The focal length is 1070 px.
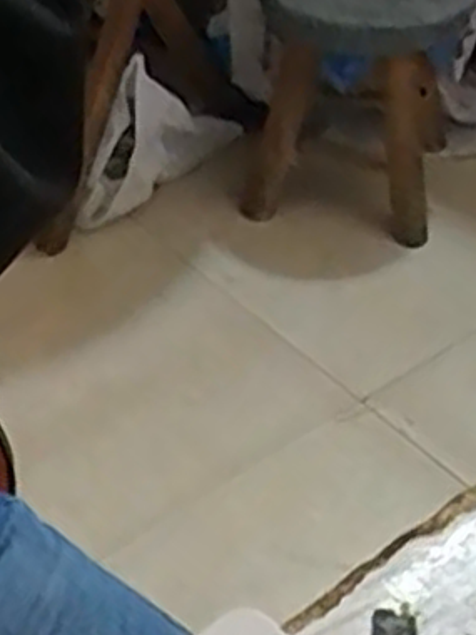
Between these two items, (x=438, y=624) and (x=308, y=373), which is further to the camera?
(x=308, y=373)

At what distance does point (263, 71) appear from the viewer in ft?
5.09

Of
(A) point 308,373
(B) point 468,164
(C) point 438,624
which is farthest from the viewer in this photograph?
(B) point 468,164

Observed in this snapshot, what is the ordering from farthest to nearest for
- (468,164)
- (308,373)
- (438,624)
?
(468,164) → (308,373) → (438,624)

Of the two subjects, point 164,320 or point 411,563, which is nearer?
point 411,563

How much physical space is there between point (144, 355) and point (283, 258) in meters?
0.31

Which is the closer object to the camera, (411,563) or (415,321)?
(411,563)

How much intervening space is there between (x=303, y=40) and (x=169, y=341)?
16.86 inches

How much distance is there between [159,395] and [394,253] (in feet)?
1.44

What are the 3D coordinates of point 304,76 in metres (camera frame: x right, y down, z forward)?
(0.090, -0.327, 1.471)

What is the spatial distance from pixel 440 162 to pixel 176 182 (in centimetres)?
47.5

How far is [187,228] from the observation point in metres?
1.53

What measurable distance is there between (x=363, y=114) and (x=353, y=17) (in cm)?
35.0

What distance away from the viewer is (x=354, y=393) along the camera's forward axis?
4.232ft

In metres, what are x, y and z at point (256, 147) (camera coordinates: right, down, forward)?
(0.025, -0.242, 1.542)

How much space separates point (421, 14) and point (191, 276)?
45.6 centimetres

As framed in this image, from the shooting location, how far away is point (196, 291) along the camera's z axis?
1.43 metres

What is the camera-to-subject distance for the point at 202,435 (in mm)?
1239

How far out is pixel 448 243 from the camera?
5.003 feet

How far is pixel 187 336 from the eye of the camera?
1.37 m

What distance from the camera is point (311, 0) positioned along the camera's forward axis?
4.535ft

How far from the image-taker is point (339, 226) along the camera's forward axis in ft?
5.13

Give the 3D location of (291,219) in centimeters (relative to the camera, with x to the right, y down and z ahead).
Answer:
(7.7, -14.3, 157.7)
